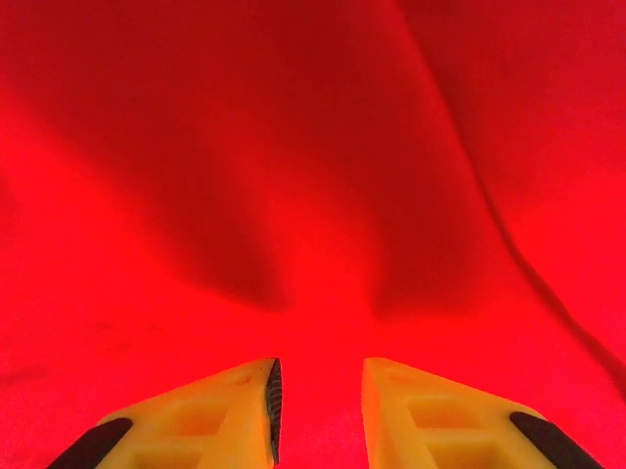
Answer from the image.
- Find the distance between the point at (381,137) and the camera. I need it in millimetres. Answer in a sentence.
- Looking through the camera, the point at (381,137) is about 88 mm away.
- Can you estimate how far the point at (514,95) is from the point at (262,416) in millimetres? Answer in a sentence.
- As the crow flies, the point at (262,416) to the point at (514,95) is 86 mm.
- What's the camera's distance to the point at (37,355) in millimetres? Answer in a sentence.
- From the viewpoint of this photo, the point at (37,355) is 105 mm away.
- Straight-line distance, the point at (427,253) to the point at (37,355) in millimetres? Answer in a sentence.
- The direct distance between the point at (427,253) and the point at (37,355) works out to 111 mm.
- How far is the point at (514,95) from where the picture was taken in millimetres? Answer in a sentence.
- Along the camera's viewing axis, the point at (514,95) is 85 mm out.
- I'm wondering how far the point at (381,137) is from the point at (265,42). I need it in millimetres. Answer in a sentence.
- Between the point at (265,42) and the point at (381,137), the distance is 32 mm.
